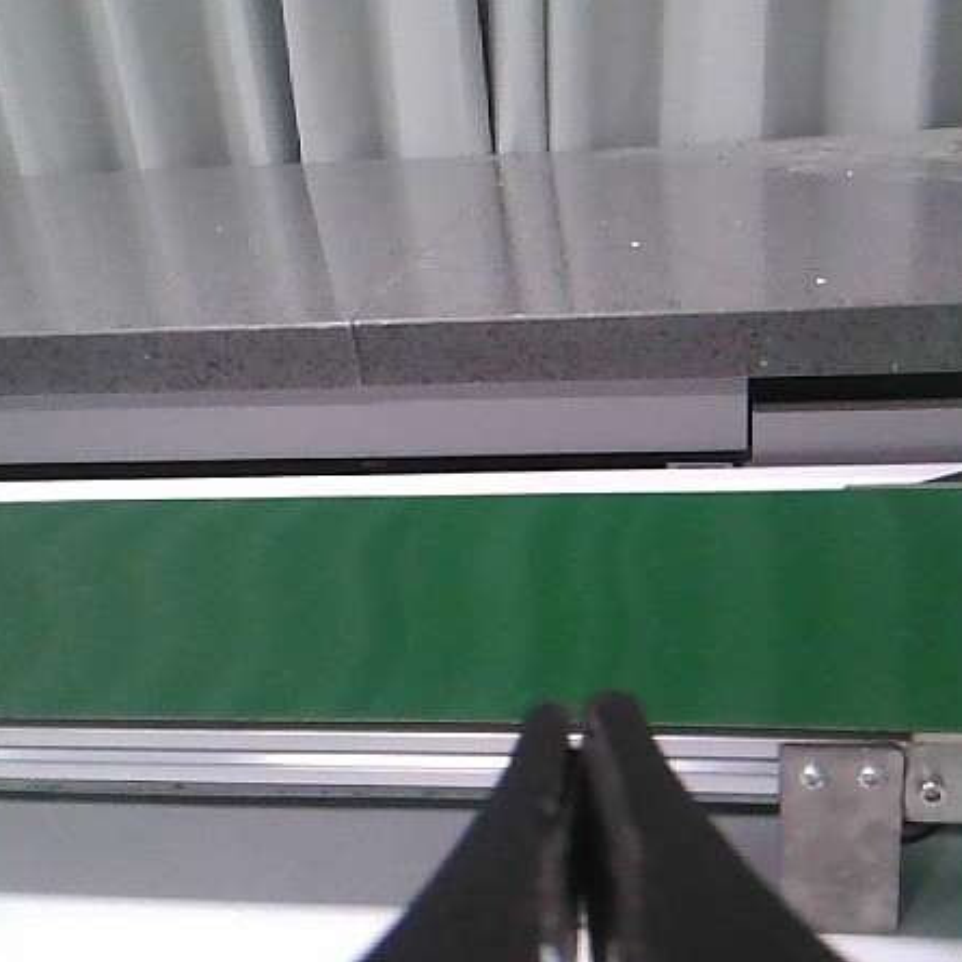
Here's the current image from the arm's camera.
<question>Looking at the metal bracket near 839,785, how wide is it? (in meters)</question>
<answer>0.032 m.</answer>
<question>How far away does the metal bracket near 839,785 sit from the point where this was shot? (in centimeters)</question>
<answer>28.8 cm.</answer>
